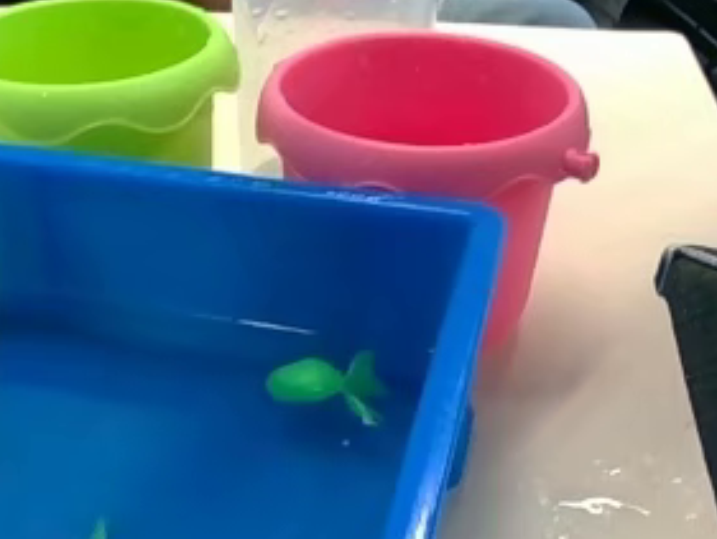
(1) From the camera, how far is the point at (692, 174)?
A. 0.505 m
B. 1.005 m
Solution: A.
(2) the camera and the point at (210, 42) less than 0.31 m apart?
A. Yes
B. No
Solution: B.
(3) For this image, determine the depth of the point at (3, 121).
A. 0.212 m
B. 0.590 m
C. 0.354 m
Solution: C.
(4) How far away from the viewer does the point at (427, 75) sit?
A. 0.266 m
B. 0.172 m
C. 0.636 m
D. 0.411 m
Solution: D.
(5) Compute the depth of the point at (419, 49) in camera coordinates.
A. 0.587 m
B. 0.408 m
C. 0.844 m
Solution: B.
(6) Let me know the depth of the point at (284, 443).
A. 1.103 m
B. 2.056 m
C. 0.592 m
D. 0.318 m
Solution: D.
